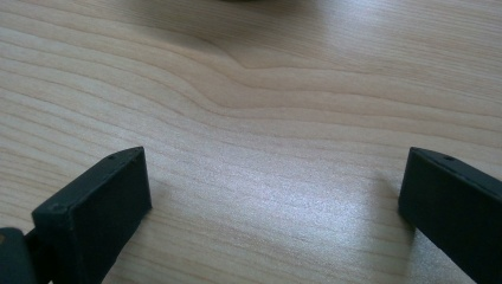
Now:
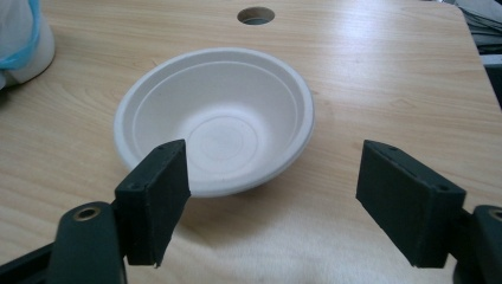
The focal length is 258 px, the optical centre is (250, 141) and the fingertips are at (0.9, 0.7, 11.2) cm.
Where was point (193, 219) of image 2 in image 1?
[210, 34]
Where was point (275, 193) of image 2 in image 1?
[310, 12]
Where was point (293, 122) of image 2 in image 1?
out of view
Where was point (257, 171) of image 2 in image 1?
out of view
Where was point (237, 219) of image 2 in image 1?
[265, 34]
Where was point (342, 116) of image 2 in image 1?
out of view
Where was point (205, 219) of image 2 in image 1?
[225, 33]
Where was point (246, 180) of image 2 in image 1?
out of view
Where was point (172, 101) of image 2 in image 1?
out of view
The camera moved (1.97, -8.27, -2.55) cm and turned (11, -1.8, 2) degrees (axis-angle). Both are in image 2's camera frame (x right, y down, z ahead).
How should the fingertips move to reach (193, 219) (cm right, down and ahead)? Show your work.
Same point in image 1: (210, 34)
Lens distortion: small
With the camera's turn undone = (210, 34) rotated by (-11, 1.8, -2) degrees = (218, 90)
Shift in y = 90 - 219 = -129 px
Pixels from centre = 90 - 141 = -51 px
Depth = (focal length * move down - pixels from centre * move ahead) / shift = (258 * (-8.27) - (-51) * (-2.55)) / (-129) = (-2133.66 - 130.05) / (-129) = -2263.71 / (-129) = 17.5 cm
Right of the camera = (x - centre x) * depth / focal length = (193 - 250) * 17.5 / 258 = -3.9 cm
Down from the camera = (y - centre y) * depth / focal length = (219 - 141) * 17.5 / 258 = 5.3 cm
Offset = (right, down, depth) - fingertips = (-3.9, 5.3, 17.5) - (0.9, 0.7, 11.2) = (-4.8, 4.6, 6.3) cm
Would the fingertips close on that exact spot? no
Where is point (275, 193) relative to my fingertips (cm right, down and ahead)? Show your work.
Same point in image 1: (310, 12)
Lens distortion: small
With the camera's turn undone = (310, 12) rotated by (-11, 1.8, -2) degrees = (311, 66)
Shift in y = 66 - 193 = -127 px
Pixels from centre = 66 - 141 = -75 px
Depth = (focal length * move down - pixels from centre * move ahead) / shift = (258 * (-8.27) - (-75) * (-2.55)) / (-127) = (-2133.66 - 191.25) / (-127) = -2324.91 / (-127) = 18.3 cm
Right of the camera = (x - centre x) * depth / focal length = (275 - 250) * 18.3 / 258 = 1.8 cm
Down from the camera = (y - centre y) * depth / focal length = (193 - 141) * 18.3 / 258 = 3.7 cm
Offset = (right, down, depth) - fingertips = (1.8, 3.7, 18.3) - (0.9, 0.7, 11.2) = (0.9, 3.0, 7.1) cm
Would the fingertips close on that exact spot? no
